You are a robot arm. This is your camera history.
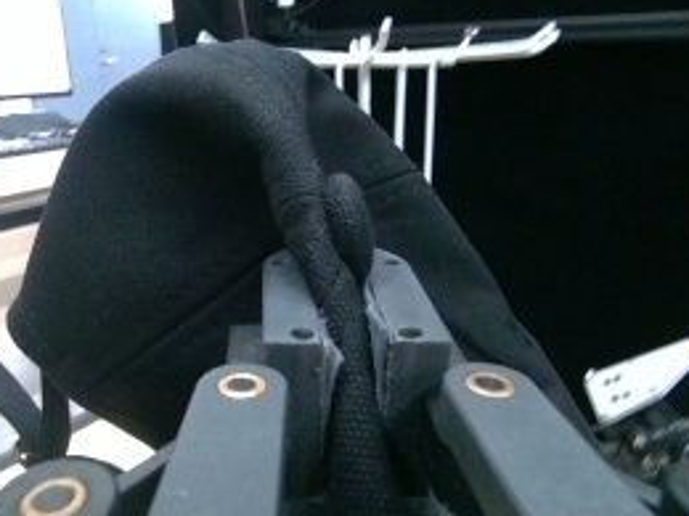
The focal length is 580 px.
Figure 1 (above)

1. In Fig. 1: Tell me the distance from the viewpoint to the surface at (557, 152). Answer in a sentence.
I'd say 126.8 centimetres.
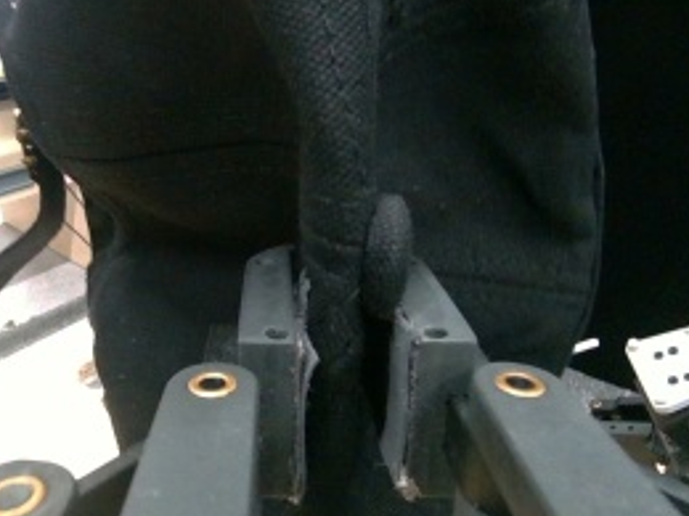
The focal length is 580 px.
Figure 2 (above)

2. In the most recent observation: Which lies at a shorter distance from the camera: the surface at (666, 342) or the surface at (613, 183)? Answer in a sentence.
The closer one is the surface at (666, 342).
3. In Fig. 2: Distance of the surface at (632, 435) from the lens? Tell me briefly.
Depth: 36.7 centimetres.
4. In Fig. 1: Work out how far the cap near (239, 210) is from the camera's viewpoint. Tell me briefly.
Estimated at 13.4 centimetres.
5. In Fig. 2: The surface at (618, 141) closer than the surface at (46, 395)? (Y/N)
N
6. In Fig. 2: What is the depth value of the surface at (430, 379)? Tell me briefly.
Roughly 8.4 centimetres.
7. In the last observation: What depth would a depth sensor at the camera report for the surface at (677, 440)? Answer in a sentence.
The camera is 34.0 centimetres from the surface at (677, 440).
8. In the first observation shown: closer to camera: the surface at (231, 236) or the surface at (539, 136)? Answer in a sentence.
Pretty sure it's the surface at (231, 236).
